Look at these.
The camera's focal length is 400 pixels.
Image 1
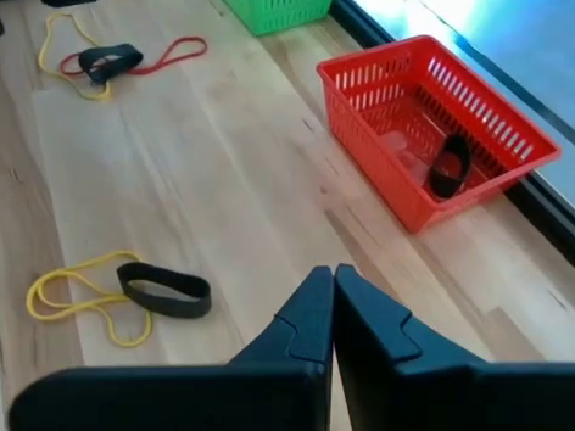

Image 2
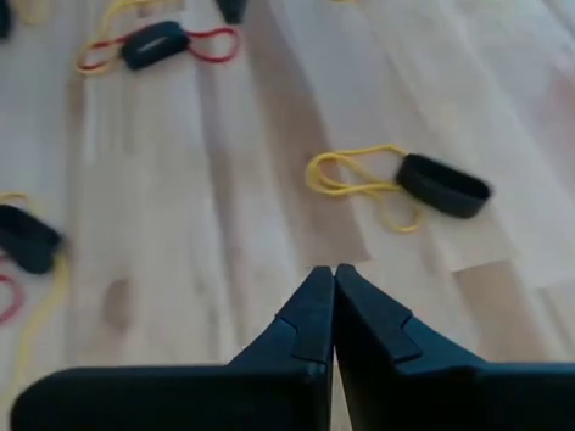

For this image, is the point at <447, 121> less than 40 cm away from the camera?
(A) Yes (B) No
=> A
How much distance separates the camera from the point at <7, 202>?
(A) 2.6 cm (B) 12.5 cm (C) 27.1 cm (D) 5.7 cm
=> C
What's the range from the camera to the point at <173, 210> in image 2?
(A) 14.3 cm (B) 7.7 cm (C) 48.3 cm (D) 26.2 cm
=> D
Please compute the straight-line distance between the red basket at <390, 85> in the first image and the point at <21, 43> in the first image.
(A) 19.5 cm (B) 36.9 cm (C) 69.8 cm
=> B
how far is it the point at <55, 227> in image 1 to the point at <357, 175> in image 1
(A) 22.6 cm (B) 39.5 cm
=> A
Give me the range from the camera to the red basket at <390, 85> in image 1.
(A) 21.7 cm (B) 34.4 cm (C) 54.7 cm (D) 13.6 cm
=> B
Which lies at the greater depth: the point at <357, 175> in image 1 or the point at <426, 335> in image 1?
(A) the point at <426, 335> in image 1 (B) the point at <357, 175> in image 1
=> B
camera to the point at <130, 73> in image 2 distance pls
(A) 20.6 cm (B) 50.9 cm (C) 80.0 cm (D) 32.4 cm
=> D
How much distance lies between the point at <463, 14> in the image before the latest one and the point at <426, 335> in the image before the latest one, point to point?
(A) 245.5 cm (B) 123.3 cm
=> A
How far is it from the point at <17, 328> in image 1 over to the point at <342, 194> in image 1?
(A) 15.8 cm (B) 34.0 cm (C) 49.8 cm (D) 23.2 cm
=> D
